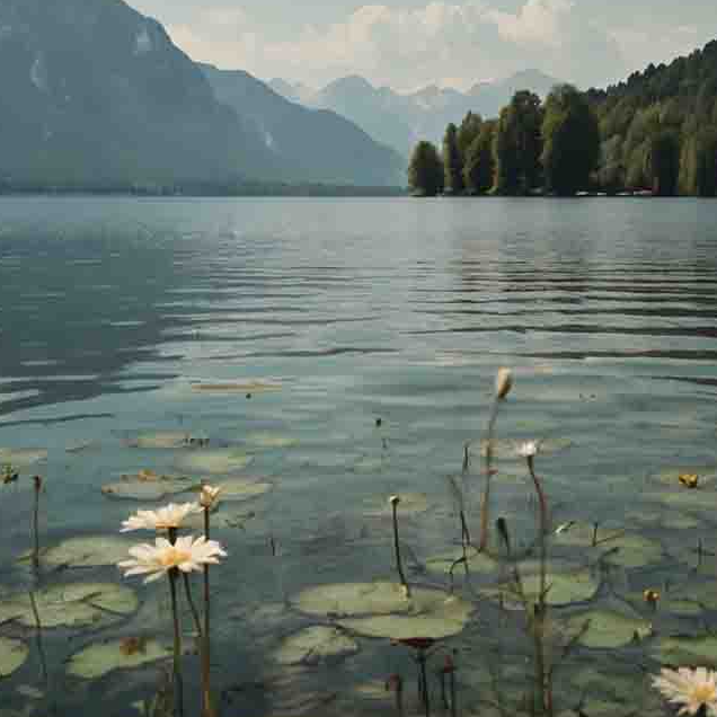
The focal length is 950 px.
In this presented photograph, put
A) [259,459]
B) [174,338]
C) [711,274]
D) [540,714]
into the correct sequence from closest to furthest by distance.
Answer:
1. [540,714]
2. [259,459]
3. [174,338]
4. [711,274]

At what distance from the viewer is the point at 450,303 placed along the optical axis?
1015 inches

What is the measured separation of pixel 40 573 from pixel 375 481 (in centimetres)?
346

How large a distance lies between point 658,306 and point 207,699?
22.6 m

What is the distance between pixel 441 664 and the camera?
5.48m

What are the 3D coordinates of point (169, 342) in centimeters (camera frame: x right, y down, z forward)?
(-392, -34, 1978)

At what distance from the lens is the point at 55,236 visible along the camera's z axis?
6739 centimetres

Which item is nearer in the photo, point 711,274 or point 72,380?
point 72,380

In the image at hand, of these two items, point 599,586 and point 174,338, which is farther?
point 174,338

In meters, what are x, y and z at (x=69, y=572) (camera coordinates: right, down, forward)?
(-2.11, 1.56, 6.97)

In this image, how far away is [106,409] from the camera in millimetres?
13170

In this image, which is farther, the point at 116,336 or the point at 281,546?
the point at 116,336

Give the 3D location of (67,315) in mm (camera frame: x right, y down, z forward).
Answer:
(-7514, -1118, 24635)

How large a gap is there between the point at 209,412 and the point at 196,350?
19.4ft

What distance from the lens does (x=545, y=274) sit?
3325cm

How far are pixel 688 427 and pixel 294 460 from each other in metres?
4.94

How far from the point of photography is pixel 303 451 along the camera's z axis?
10.6 meters

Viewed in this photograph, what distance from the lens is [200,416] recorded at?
1263cm

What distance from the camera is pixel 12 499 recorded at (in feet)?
28.7

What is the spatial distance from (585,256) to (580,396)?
93.8ft

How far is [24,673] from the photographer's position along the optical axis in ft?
17.8

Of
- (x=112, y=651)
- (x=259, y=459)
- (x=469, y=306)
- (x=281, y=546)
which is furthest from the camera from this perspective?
(x=469, y=306)

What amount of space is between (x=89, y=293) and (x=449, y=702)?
26.5 metres
